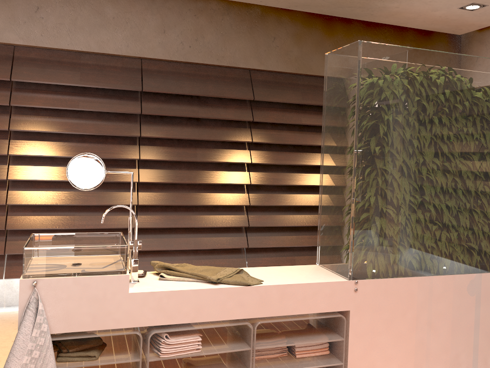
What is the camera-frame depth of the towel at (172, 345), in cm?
222.3
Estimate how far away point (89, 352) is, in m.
2.100
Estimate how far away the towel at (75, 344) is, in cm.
215.3
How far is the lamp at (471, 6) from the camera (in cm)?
392.7
